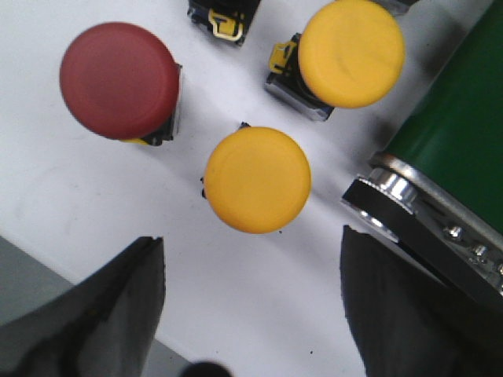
Tell me the distance from the viewpoint to the red button. Measure in millimetres.

127 millimeters

Hey, how wide's the red button (millimetres)?

38 millimeters

